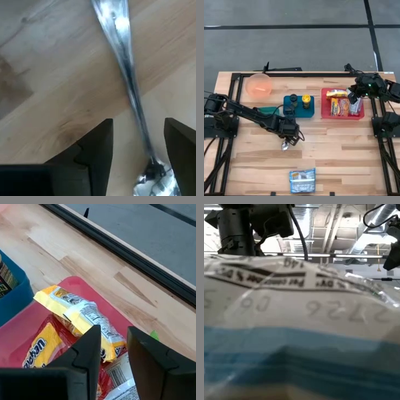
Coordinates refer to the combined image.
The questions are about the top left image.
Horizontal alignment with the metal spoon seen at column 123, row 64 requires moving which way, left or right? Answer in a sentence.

Compared with the jaws, the metal spoon seen at column 123, row 64 is off to the left.

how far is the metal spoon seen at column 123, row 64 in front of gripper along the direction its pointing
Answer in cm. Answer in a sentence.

The approach-axis offset between the TCP and the metal spoon seen at column 123, row 64 is 2.3cm.

